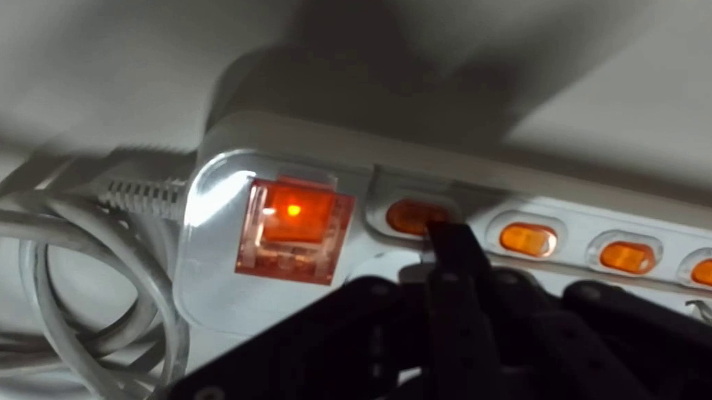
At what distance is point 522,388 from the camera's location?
9.1 centimetres

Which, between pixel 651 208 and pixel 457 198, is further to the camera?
pixel 651 208

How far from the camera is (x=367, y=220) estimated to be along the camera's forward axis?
16.3 centimetres

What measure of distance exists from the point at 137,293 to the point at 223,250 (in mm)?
72

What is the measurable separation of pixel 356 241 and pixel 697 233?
0.403 feet

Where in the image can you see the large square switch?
(296, 215)

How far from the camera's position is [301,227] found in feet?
0.53

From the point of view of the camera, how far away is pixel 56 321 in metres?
0.21

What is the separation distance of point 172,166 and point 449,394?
14.4 centimetres

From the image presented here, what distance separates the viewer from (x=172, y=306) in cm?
18.8

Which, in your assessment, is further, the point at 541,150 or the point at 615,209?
the point at 541,150

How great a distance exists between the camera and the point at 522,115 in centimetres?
19.5

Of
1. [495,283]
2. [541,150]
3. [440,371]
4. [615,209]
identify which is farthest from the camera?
[541,150]

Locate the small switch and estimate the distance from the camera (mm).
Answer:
(415, 216), 165 mm

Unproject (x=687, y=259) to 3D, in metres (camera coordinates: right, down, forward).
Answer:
(0.122, 0.022, 0.185)

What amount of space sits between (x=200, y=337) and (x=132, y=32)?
0.13 metres

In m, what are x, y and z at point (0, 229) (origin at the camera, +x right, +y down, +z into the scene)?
(-0.112, 0.009, 0.160)

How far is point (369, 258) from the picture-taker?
0.17 m

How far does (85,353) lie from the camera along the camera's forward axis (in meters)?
0.21
